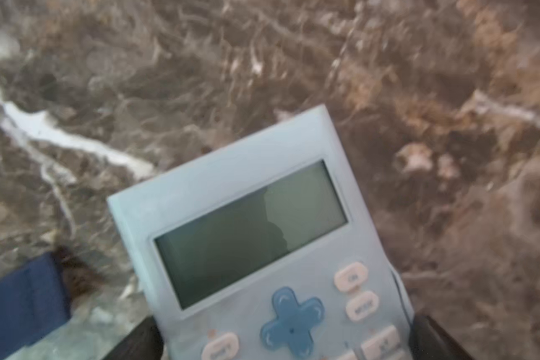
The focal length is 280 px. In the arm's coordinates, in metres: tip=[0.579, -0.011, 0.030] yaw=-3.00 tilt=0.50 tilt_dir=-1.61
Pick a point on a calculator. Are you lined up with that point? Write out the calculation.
Calculator: at (251, 230)
Spot straight below the gripper: (286, 312)
Offset right in the picture ≈ -0.011 m
Offset up in the picture ≈ 0.026 m
Picture right, in the arm's axes = (cos(yaw), sin(yaw)) = (cos(-3.00), sin(-3.00)) = (-0.990, -0.141)
Picture up, in the arm's axes = (-sin(yaw), cos(yaw)) = (0.141, -0.990)
Move = offset right * picture right + offset up * picture up = -0.011 * (-0.990, -0.141) + 0.026 * (0.141, -0.990) = (0.015, -0.024) m
Target = tip + move = (0.579, -0.011) + (0.015, -0.024) = (0.594, -0.035) m
Length of the move = sqrt(0.015^2 + (-0.024)^2) = 0.028 m
Lined up (within 0.02 m)? 0.028 >= 0.02, so no
